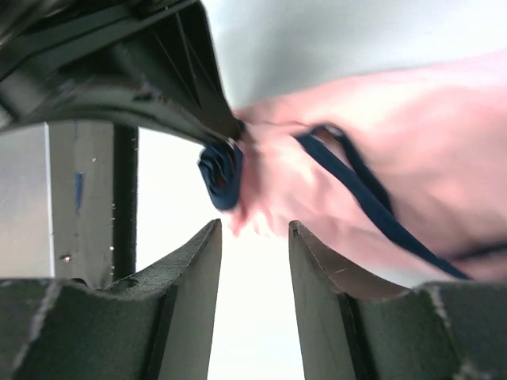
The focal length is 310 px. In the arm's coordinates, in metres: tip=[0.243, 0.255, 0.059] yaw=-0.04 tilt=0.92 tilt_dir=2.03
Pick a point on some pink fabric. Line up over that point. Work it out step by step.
Pink fabric: at (426, 127)
Spot straight below the gripper: (285, 215)
Gap right in the image ≈ 0.067 m
Gap up in the image ≈ 0.047 m
Image right, in the arm's axes = (cos(yaw), sin(yaw)) = (cos(-0.04), sin(-0.04)) = (0.999, -0.040)
Image up, in the arm's axes = (-sin(yaw), cos(yaw)) = (0.040, 0.999)
Move = gap right × image right + gap up × image up = 0.067 × (0.999, -0.040) + 0.047 × (0.040, 0.999) = (0.069, 0.044) m
New position = tip + move = (0.243, 0.255) + (0.069, 0.044) = (0.312, 0.299) m
Length of the move = √(0.069² + 0.044²) = 0.082 m
Lined up before the move (within 0.02 m)? 0.082 ≥ 0.02, so no
